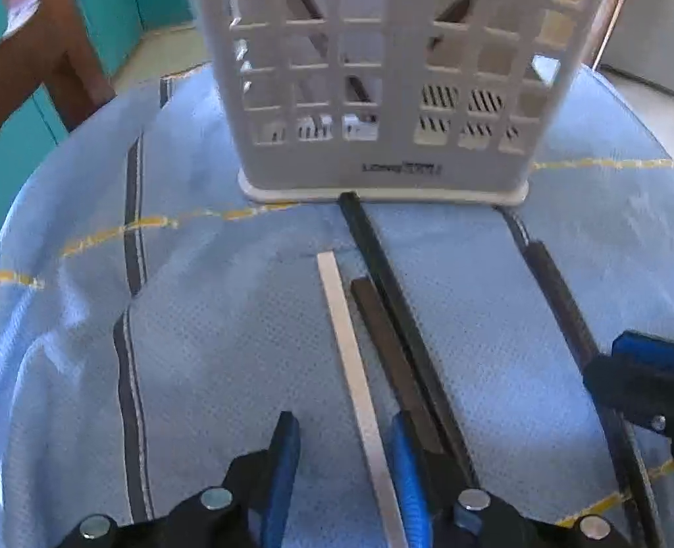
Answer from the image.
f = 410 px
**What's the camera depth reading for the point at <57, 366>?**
13.1 centimetres

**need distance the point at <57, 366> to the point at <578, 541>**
17.8 centimetres

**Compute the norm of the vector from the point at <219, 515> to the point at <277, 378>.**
6.6 centimetres

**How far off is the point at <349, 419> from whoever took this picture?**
12.5 centimetres

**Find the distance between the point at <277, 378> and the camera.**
13.2 centimetres

